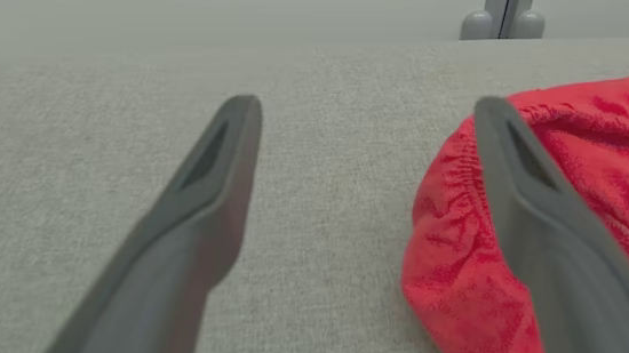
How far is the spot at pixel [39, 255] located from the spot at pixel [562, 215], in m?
roughly 0.223 metres

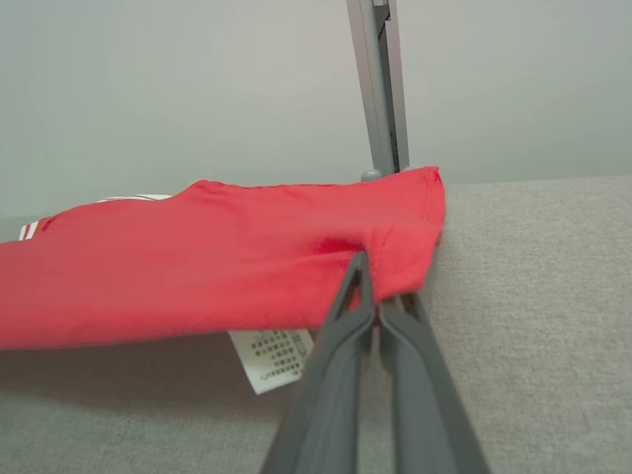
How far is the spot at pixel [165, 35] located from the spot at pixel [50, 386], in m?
roughly 0.546 metres

